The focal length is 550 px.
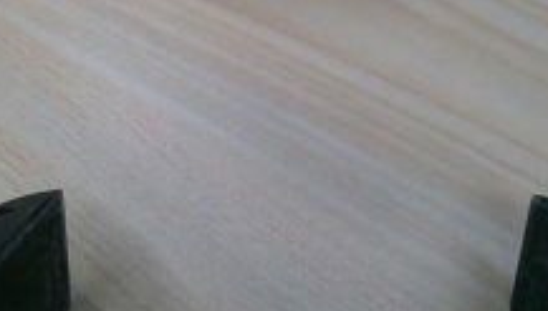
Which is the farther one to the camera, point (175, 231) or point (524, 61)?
point (524, 61)

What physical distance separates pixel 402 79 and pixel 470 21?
2.7 cm

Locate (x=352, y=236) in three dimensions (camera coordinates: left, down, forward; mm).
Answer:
(-15, 16, 110)

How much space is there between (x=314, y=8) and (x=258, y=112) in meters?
0.035

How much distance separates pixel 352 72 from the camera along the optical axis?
13.1 cm

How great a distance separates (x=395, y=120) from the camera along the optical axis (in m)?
0.125

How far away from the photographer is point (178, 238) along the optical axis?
0.351 feet

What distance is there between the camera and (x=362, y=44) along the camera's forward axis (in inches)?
5.33

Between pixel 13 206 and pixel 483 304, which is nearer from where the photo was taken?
pixel 13 206

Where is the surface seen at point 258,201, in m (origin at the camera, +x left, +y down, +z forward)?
(0.003, 0.009, 0.112)

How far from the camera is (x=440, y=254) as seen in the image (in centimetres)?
10.9

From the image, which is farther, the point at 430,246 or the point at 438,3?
the point at 438,3

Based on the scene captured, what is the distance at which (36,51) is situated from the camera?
128 millimetres

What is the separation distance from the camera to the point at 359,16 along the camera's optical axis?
0.459 ft

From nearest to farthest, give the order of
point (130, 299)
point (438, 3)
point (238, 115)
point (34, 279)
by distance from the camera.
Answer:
1. point (34, 279)
2. point (130, 299)
3. point (238, 115)
4. point (438, 3)

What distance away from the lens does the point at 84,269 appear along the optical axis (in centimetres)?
10.3

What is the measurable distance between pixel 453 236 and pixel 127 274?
0.065 meters

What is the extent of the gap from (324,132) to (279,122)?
0.033 ft

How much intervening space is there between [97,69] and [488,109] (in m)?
0.090

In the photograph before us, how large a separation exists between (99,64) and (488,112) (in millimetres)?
90

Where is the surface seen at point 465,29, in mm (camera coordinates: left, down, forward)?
(-47, -31, 140)

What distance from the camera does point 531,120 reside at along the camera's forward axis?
12.7cm

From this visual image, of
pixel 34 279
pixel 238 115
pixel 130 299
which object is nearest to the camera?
pixel 34 279
